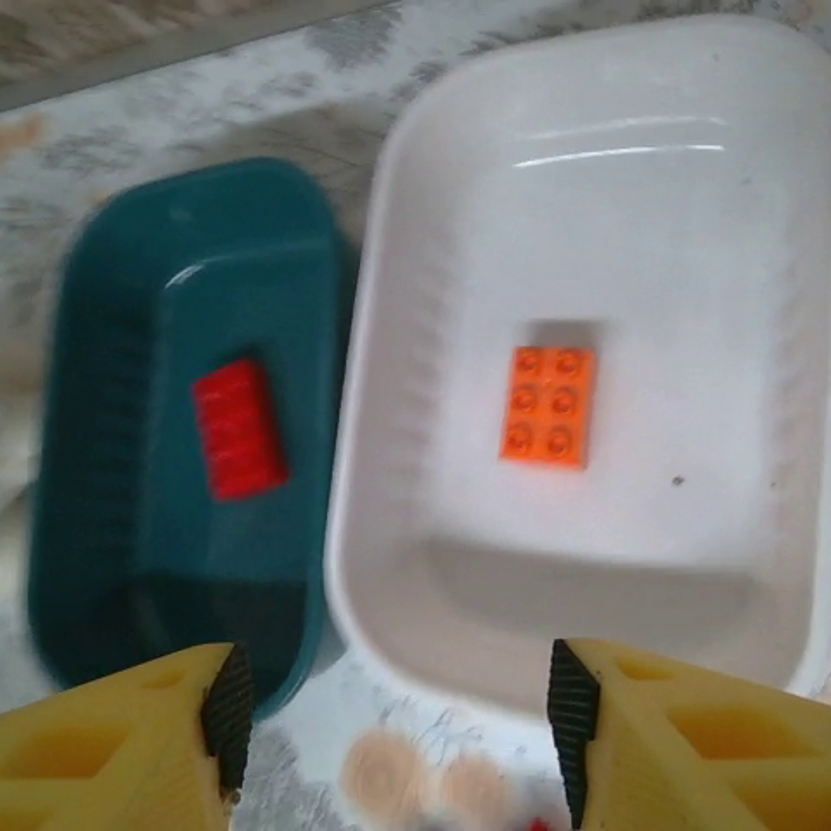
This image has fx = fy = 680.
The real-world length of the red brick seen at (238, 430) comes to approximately seven centimetres.
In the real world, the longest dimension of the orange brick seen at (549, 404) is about five centimetres.
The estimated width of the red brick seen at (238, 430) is four centimetres.
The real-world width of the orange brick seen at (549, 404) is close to three centimetres.
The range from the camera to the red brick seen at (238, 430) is thirty-three centimetres.
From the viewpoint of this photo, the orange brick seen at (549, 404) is twenty-seven centimetres away.
